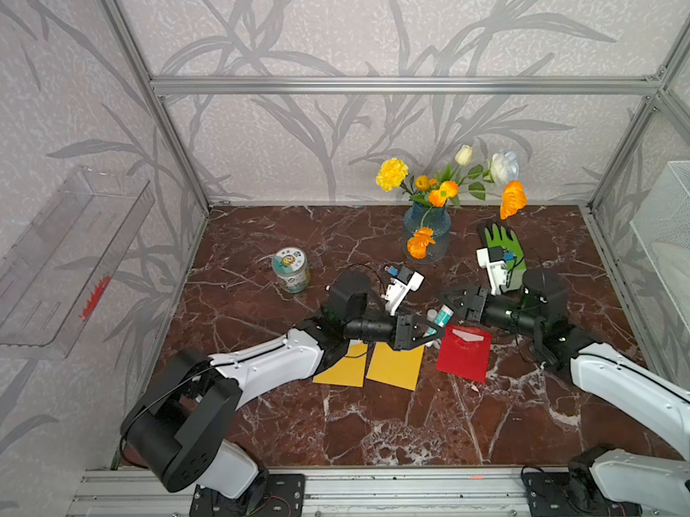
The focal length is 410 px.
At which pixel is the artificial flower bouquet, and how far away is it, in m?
(502, 177), 0.832 m
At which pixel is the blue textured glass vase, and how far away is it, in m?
(437, 218), 1.014 m
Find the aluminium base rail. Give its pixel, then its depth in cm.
(91, 496), 76.2 cm
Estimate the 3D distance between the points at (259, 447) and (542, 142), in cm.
100.5
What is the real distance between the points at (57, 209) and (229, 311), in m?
0.42
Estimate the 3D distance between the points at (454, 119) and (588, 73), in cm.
32.5
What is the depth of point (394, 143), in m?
1.12
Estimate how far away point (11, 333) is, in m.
0.63
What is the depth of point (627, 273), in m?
1.13
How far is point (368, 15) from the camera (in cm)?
86.7
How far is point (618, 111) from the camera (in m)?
1.04
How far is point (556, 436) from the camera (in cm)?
82.5
